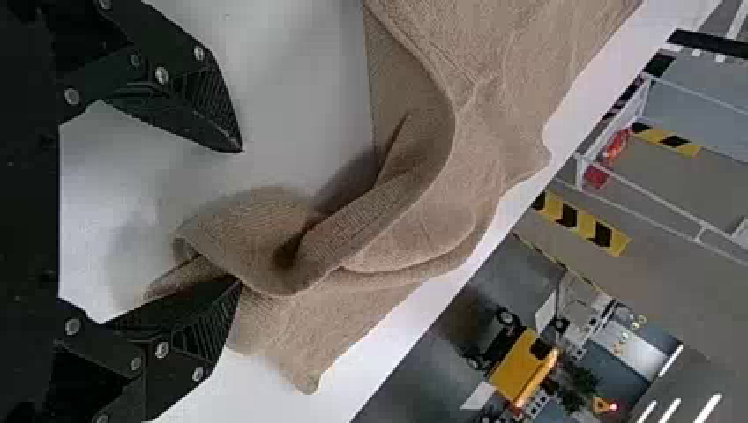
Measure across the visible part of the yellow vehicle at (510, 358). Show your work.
Physical span: about 69.7 cm
Opposite edges: (491, 383), (531, 332)
Apparent span = sqrt((531 - 491)^2 + (383 - 332)^2) = 65 px
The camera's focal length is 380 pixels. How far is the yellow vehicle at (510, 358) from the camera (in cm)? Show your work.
Depth = focal length * physical span / apparent span = 380 * 69.7 / 65 = 407.5 cm
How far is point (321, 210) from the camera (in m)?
0.267
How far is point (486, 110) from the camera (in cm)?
32.1
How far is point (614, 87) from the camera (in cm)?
53.4
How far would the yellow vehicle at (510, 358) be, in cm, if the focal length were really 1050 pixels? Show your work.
Depth = focal length * physical span / apparent span = 1050 * 69.7 / 65 = 1125.9 cm
